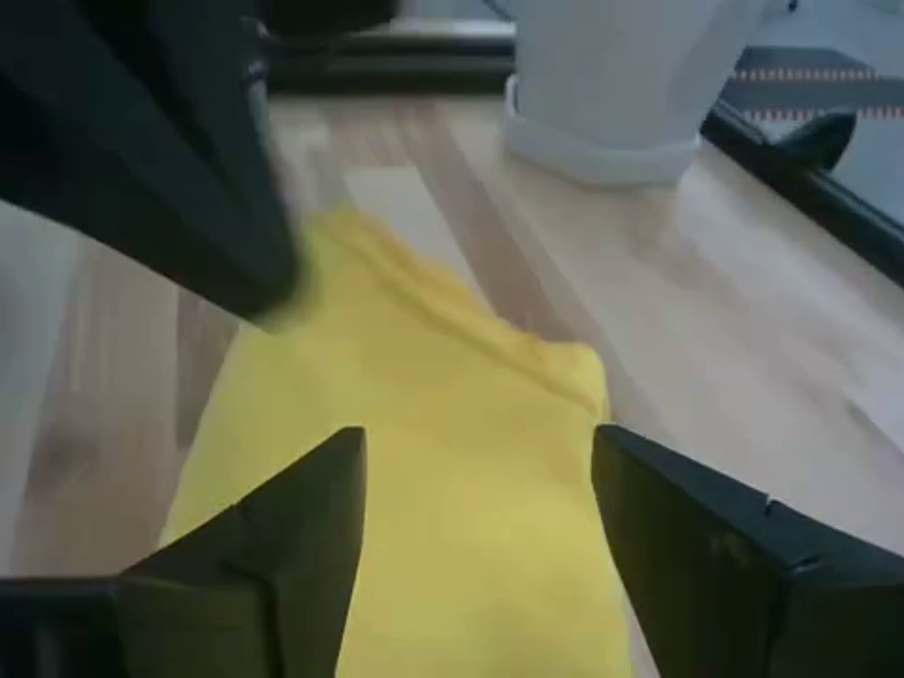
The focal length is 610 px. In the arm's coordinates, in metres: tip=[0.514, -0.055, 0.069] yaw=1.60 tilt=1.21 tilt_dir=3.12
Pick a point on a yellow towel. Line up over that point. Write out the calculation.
Yellow towel: pixel (420, 473)
Where the gripper would land: (424, 630)
Offset right in the image ≈ -0.002 m
Offset up in the image ≈ 0.050 m
Image right, in the arm's axes = (cos(yaw), sin(yaw)) = (cos(1.60), sin(1.60)) = (-0.029, 1.000)
Image up, in the arm's axes = (-sin(yaw), cos(yaw)) = (-1.000, -0.029)
Move = offset right × image right + offset up × image up = -0.002 × (-0.029, 1.000) + 0.050 × (-1.000, -0.029) = (-0.050, -0.003) m
Goal = tip + move = (0.514, -0.055) + (-0.050, -0.003) = (0.464, -0.058) m
Distance to move = √((-0.050)² + (-0.003)²) = 0.050 m
Lined up already (within 0.02 m)? 0.050 ≥ 0.02, so no
